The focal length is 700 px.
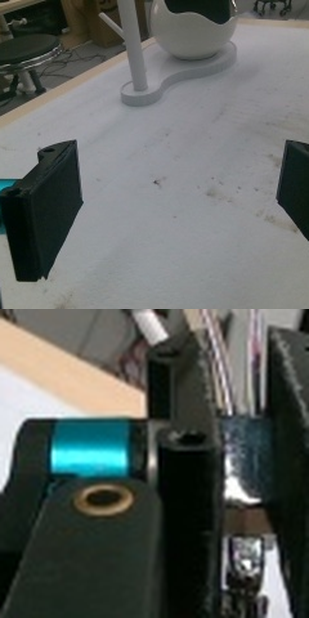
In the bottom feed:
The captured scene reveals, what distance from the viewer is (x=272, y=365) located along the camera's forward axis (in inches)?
4.25

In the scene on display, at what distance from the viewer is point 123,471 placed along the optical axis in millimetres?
94

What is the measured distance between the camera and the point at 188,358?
0.110 metres

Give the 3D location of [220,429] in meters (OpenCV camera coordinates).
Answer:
(0.010, -0.005, 0.100)

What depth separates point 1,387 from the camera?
49.3cm

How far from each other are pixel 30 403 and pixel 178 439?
1.320 ft

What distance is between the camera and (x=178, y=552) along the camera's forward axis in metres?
0.090

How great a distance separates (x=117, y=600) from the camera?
6.2 centimetres

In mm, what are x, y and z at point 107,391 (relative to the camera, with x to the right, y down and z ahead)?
(-35, -55, 530)

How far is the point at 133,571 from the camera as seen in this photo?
0.215 feet

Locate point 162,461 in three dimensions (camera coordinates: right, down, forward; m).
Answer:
(0.001, 0.000, 0.088)

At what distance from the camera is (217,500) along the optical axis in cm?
8.9

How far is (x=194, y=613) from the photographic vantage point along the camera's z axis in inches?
3.63
